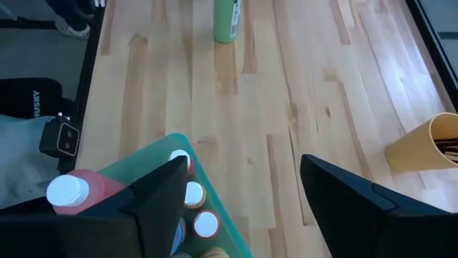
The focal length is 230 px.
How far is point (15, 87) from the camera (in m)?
0.657
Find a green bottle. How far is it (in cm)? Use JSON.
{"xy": [226, 14], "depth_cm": 43.0}
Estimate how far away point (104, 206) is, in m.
0.061
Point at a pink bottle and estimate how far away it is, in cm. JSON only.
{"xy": [79, 189], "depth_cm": 20.9}
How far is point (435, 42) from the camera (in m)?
0.526
